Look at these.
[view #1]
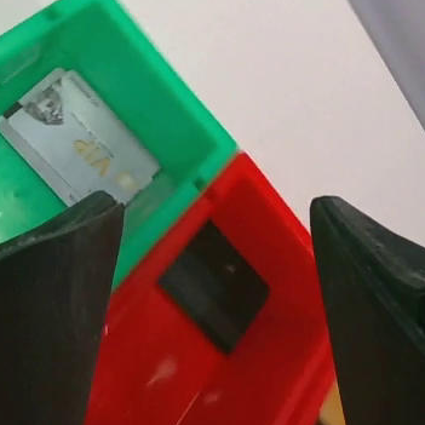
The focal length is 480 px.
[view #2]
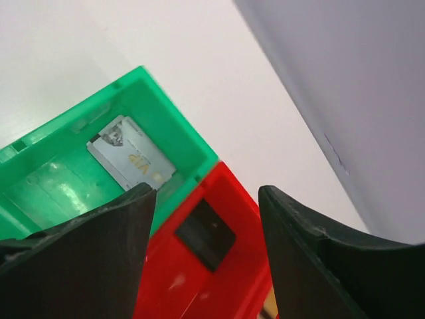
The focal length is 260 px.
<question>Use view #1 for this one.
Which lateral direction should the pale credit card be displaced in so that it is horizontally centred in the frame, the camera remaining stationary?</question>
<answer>right</answer>
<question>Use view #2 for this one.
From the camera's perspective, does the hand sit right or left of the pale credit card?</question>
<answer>right</answer>
